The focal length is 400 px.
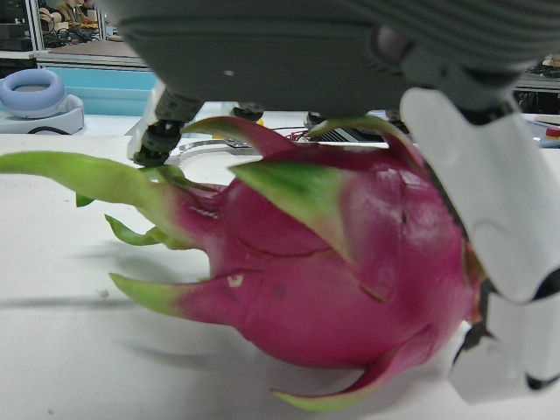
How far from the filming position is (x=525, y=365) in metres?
0.08

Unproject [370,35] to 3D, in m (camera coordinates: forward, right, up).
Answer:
(0.076, 0.017, 0.033)

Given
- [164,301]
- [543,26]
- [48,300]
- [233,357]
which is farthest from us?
[48,300]

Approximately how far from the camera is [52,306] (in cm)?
21.5

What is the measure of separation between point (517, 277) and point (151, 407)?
14.9cm

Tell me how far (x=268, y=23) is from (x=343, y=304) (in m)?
0.09

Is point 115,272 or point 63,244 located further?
point 63,244

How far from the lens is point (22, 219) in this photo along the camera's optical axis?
30.0 centimetres

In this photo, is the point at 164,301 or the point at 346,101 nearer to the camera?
the point at 346,101

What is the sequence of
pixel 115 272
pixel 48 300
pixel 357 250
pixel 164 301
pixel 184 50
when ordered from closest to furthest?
1. pixel 184 50
2. pixel 357 250
3. pixel 164 301
4. pixel 48 300
5. pixel 115 272

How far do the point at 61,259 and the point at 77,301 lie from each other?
0.160 ft

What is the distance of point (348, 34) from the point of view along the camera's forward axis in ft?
0.25

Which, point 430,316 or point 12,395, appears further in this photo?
point 12,395

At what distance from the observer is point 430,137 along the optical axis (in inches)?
3.09

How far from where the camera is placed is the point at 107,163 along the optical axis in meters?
0.15

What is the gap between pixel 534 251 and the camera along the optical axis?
0.229ft

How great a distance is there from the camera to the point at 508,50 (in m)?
0.06

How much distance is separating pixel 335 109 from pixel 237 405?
0.13m

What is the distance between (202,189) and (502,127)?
0.11 meters

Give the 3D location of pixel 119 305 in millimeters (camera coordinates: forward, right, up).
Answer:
(219, -88, -53)

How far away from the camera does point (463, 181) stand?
75mm

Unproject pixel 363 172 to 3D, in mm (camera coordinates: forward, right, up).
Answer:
(125, 25, 11)

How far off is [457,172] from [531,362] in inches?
1.52
